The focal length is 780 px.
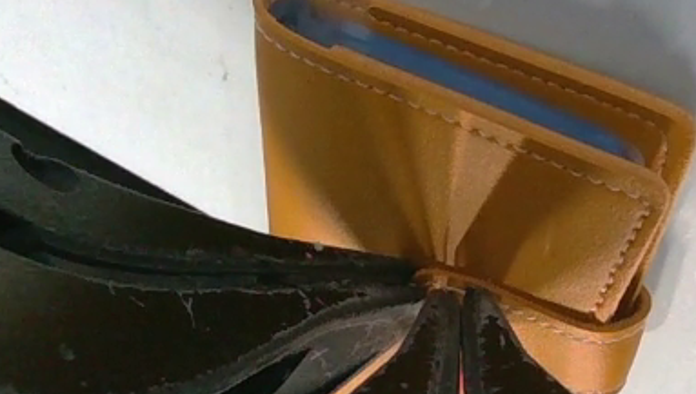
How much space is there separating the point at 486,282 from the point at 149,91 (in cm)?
8.4

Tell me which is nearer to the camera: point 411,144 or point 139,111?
point 411,144

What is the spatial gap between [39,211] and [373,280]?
0.059 m

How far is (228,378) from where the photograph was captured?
0.093 meters

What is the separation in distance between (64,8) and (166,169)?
4.1 cm

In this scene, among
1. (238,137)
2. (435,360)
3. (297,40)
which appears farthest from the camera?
(238,137)

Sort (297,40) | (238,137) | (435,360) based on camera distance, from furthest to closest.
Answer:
(238,137) → (297,40) → (435,360)

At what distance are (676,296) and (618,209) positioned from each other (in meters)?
0.034

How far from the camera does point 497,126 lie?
0.114 metres

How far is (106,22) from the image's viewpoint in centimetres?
16.5

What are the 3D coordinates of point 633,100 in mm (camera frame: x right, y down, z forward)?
(42, -14, 110)

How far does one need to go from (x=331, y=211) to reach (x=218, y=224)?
1.24 inches

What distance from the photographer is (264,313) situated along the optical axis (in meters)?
0.107

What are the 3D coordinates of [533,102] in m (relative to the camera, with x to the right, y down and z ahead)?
(0.029, -0.015, 0.119)

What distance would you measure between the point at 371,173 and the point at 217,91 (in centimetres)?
4.5

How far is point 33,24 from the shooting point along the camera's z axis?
0.177m

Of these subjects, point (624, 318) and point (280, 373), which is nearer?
point (280, 373)

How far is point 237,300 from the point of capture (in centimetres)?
10.4

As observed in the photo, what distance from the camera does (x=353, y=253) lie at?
5.34 inches

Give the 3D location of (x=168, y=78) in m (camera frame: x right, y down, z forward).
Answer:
(-0.036, -0.024, 0.167)

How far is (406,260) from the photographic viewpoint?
0.141m

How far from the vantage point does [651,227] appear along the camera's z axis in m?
0.111

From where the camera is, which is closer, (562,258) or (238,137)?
(562,258)
